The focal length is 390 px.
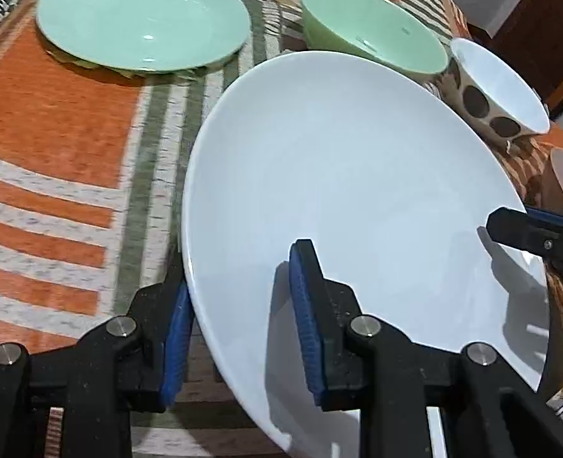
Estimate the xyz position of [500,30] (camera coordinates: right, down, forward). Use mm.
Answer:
(1457, -1180, 1960)

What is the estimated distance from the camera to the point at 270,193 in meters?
0.138

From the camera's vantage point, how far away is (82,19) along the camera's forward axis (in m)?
0.247

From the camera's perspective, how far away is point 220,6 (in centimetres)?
30.5

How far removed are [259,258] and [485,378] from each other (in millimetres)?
78

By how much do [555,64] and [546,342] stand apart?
2.253 m

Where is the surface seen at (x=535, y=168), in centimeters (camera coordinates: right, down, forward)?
(26.9, -5.0, 34.2)

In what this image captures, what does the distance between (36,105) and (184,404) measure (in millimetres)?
190

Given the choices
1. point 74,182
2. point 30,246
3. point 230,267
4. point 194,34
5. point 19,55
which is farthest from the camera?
point 194,34

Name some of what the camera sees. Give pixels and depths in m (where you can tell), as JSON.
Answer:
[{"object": "spotted bowl", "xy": [494, 89]}, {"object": "large white plate", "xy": [361, 177], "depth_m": 0.166}, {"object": "green bowl", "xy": [374, 29], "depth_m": 0.341}, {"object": "green plate", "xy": [141, 16], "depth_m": 0.274}, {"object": "patchwork-covered table", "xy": [28, 158], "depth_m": 0.177}]

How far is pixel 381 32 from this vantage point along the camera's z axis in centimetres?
34.1

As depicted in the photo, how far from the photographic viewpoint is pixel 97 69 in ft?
0.752

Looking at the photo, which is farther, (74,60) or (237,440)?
(74,60)

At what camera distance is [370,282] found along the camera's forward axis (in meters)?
0.151

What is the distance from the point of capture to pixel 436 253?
171 mm

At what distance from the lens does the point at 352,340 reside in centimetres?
8.0

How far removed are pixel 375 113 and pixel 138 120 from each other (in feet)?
0.457

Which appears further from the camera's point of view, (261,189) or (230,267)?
(261,189)
